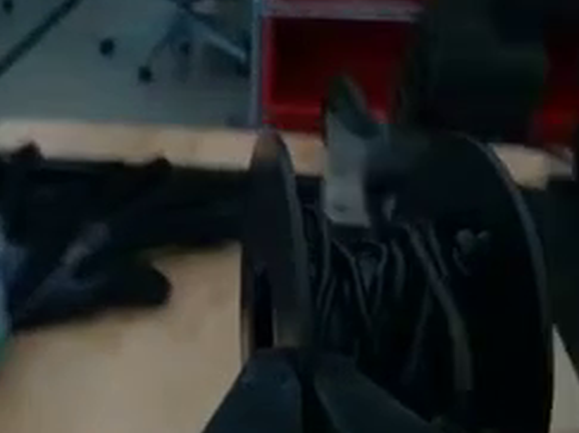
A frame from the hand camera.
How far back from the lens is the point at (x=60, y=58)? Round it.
10ft
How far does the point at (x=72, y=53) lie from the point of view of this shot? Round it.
11ft
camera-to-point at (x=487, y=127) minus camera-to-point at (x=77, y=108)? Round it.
-8ft
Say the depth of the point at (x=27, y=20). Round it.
12ft
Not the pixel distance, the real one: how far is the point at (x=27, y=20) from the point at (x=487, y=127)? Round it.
12ft
